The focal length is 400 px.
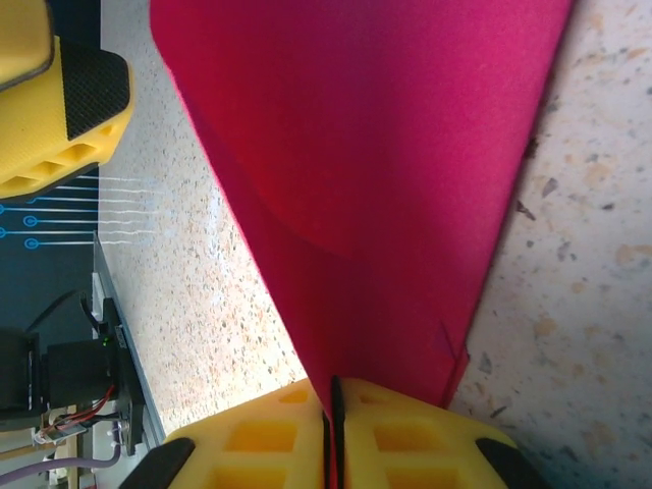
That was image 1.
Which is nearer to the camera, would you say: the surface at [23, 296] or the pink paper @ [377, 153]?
pink paper @ [377, 153]
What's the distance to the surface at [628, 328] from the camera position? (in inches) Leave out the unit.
2.2
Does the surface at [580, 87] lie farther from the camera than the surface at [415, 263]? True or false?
false
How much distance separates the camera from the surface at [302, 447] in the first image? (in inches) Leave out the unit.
2.4
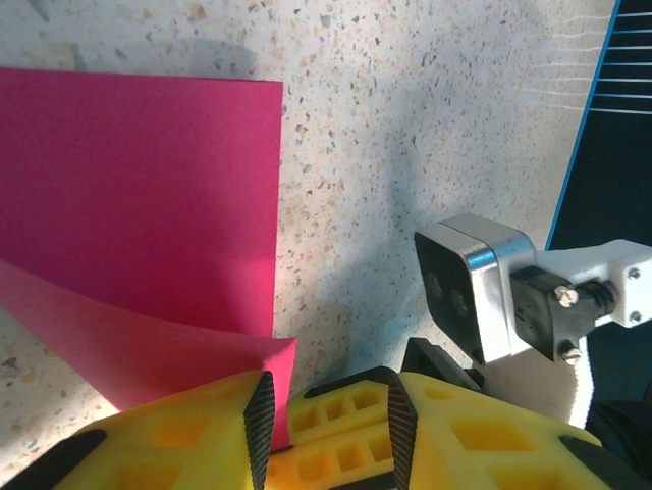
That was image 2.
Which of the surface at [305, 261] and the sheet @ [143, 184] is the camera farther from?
surface at [305, 261]
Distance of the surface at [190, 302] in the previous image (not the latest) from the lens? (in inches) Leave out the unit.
8.8
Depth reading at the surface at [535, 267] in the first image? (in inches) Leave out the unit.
2.6
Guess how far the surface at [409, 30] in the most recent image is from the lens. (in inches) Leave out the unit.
5.9
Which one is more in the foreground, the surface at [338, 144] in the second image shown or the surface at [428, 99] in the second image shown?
surface at [338, 144] in the second image shown
